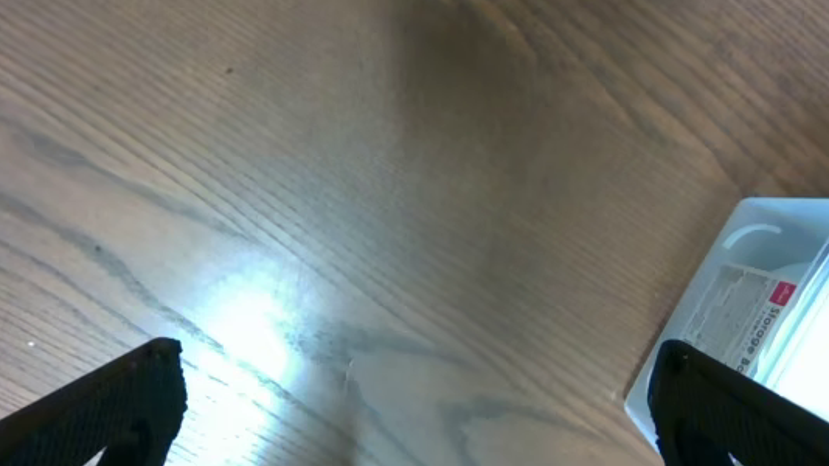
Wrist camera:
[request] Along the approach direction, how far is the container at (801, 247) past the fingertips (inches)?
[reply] 5.8 inches
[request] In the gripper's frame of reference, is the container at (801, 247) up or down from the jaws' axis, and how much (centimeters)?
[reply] Down 6.8 centimeters
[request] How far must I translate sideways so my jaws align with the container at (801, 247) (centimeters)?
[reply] Right 20.3 centimeters
